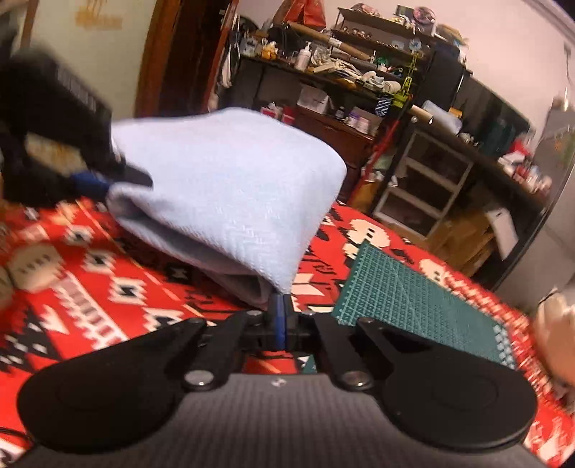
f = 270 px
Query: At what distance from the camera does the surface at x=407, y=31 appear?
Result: ~1.20 m.
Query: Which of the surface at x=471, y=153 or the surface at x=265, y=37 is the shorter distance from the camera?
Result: The surface at x=471, y=153.
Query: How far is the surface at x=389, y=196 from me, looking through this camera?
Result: ~1.68 m.
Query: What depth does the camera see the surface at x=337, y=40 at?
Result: ~1.39 m.
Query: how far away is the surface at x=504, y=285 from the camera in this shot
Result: ~1.18 m.
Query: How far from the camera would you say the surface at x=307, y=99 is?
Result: ~1.54 m.
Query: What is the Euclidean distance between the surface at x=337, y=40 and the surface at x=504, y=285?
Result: ~1.89 m.
